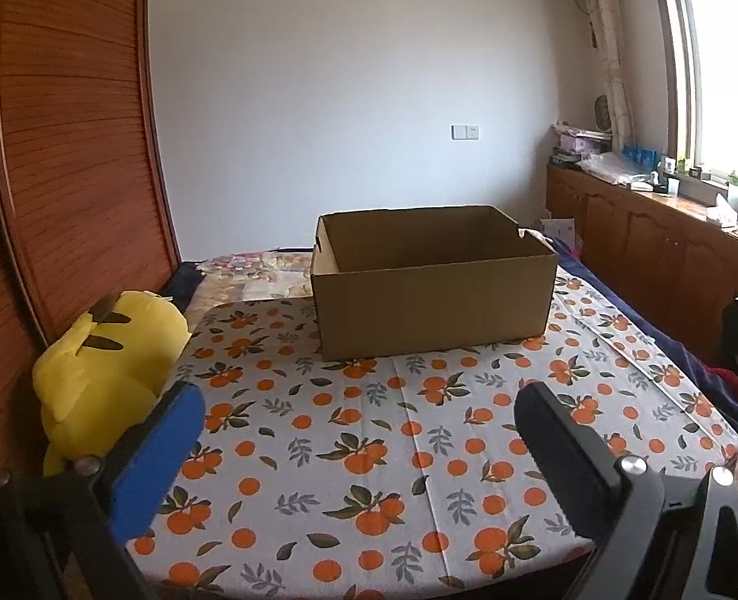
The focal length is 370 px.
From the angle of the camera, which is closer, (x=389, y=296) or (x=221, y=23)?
(x=389, y=296)

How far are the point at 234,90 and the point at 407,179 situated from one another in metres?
1.17

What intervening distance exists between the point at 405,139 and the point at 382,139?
133 millimetres

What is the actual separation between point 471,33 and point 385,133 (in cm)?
84.2

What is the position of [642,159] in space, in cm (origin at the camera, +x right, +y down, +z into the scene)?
(150.3, -73.6, 151.5)

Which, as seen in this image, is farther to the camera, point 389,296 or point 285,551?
point 389,296

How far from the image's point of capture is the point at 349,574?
224mm

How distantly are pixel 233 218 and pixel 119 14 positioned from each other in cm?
152.9

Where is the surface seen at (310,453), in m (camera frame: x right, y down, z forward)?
(-0.056, 0.149, 0.335)

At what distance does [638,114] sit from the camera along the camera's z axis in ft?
5.00

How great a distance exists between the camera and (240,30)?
1615mm

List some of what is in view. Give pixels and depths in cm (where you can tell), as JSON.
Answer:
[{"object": "yellow plush toy", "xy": [106, 368], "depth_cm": 52.8}, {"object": "slatted wooden wardrobe", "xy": [1, 179]}, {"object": "orange-fruit cloth", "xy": [364, 451], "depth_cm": 33.7}, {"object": "open brown cardboard box", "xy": [434, 294], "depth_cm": 42.4}]

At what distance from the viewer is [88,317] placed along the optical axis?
56.5 centimetres

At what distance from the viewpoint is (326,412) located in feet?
1.26

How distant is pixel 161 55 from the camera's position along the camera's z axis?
161.2 cm

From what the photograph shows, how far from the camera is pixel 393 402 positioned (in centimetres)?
39.4

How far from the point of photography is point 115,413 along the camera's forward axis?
491mm

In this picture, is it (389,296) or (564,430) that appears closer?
(564,430)
